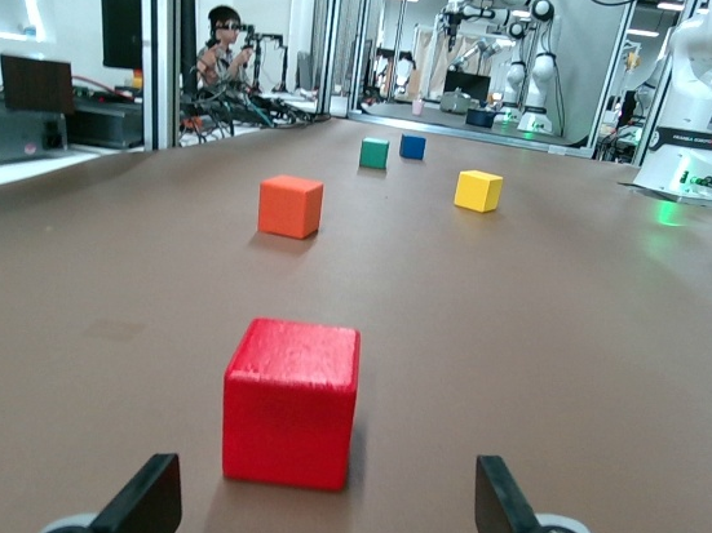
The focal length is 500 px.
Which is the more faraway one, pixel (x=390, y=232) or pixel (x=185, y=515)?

I'd go with pixel (x=390, y=232).

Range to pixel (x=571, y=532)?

4.0 inches.

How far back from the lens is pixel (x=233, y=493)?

It's about 7.4 inches away.

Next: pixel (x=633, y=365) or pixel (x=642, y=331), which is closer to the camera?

Pixel (x=633, y=365), I think.

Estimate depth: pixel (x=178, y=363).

10.4 inches or so.

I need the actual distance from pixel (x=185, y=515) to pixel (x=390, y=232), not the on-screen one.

The distance is about 16.1 inches.

